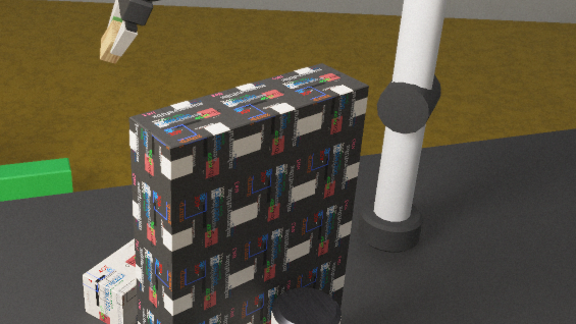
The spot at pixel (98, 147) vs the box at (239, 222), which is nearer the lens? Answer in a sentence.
When the spot at pixel (98, 147) and the box at (239, 222) are compared by distance to the camera, the closer is the box at (239, 222).
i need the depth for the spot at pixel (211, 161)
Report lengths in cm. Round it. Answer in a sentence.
The spot at pixel (211, 161) appears at a camera distance of 48 cm.
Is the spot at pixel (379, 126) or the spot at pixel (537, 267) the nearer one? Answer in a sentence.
For the spot at pixel (379, 126) versus the spot at pixel (537, 267), closer to the camera is the spot at pixel (537, 267).
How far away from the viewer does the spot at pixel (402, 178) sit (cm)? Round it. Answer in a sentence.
Seen from the camera, the spot at pixel (402, 178) lies at a depth of 82 cm.
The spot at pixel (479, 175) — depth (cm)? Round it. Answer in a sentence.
Looking through the camera, the spot at pixel (479, 175) is about 103 cm away.
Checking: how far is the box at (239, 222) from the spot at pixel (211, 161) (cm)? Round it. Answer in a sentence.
The 3D distance between the box at (239, 222) and the spot at pixel (211, 161) comes to 6 cm.
